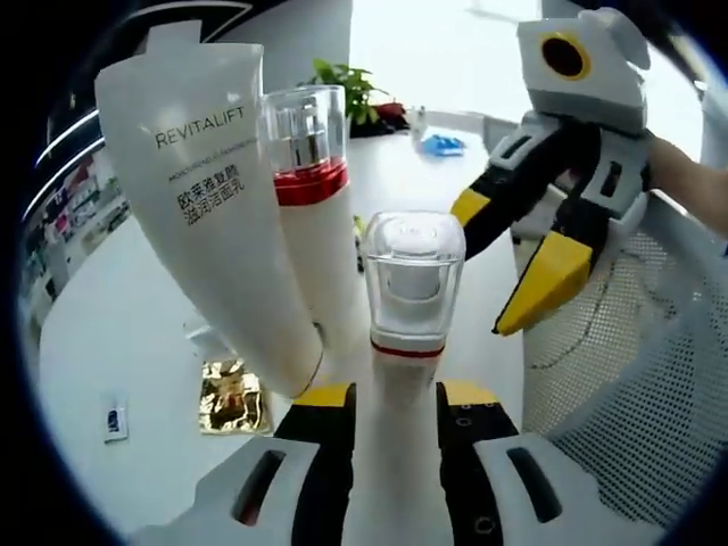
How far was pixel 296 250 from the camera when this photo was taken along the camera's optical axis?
0.312 ft

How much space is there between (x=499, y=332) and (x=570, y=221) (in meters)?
0.054

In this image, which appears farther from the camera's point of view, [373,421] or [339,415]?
[373,421]

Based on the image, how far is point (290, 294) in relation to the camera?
0.089 metres

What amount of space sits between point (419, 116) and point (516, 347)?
1.567 meters

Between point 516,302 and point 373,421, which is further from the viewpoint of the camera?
point 373,421

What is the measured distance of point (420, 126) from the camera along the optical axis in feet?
2.986

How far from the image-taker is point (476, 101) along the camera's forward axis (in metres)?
1.553

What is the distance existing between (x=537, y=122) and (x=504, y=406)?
18.5 centimetres

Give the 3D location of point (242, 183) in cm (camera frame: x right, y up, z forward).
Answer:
(-4.2, 2.8, 5.7)

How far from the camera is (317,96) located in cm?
7.0

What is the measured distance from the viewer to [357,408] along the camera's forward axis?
0.138 m

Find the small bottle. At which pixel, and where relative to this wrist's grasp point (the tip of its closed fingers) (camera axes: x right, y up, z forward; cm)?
[412,341], offset (1.1, 2.9, -4.0)

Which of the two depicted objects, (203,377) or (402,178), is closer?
(203,377)

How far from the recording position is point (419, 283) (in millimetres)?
73

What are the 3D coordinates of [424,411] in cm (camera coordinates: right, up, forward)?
(2.4, -8.3, 13.7)

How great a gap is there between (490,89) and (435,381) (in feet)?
7.513

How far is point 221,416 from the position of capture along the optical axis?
119mm
